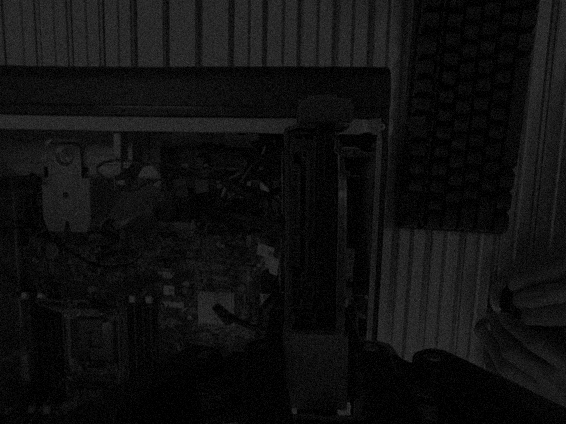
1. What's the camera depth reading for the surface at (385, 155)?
I'd estimate 247 mm.
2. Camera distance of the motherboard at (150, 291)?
Estimated at 428 mm.
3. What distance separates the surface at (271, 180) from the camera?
Its depth is about 321 mm.
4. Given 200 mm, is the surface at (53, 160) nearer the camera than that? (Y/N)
N.
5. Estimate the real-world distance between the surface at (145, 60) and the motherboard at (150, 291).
It's about 283 mm.
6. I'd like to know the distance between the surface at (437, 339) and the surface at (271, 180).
Roughly 303 mm.
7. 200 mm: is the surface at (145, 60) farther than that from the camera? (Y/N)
Y.
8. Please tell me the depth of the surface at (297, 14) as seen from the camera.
401 mm or so.
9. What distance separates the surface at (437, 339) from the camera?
The surface at (437, 339) sits about 437 mm away.
